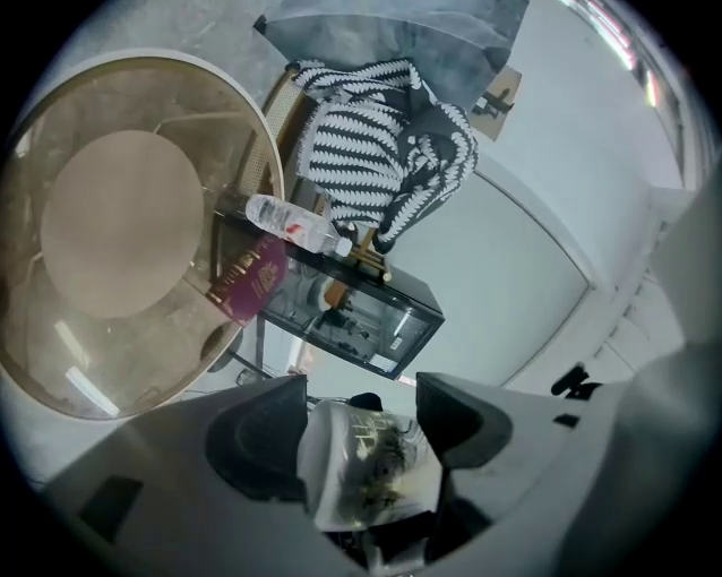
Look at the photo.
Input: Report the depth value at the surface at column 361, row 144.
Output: Estimated at 47.4 cm.
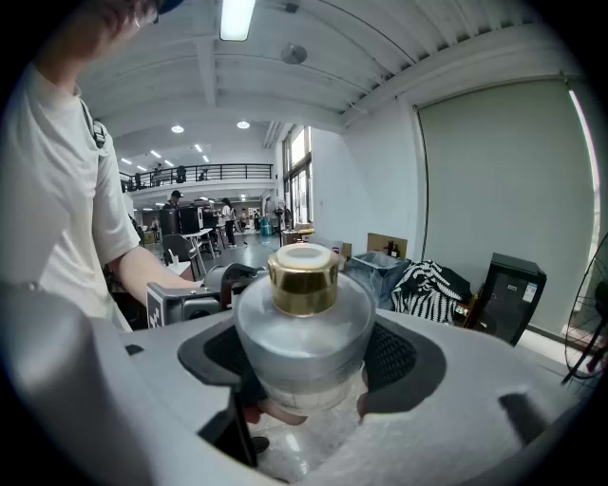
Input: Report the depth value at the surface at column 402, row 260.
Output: Estimated at 138.5 cm.
